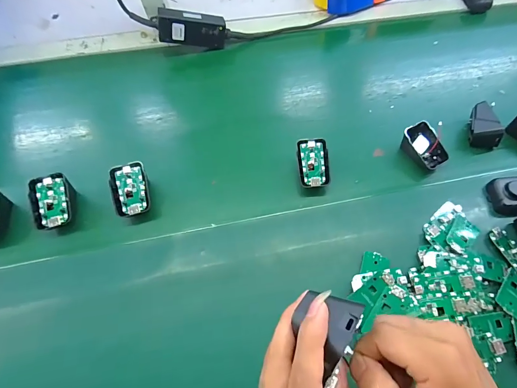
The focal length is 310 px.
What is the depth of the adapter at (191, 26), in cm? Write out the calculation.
Edge pixels: (157, 24), (226, 34)
Actual span ≈ 12.7 cm
Apparent span = √((226 - 157)² + (34 - 24)²) = 70 px
Depth = focal length × actual span / apparent span = 310 × 12.7 / 70 = 56.2 cm
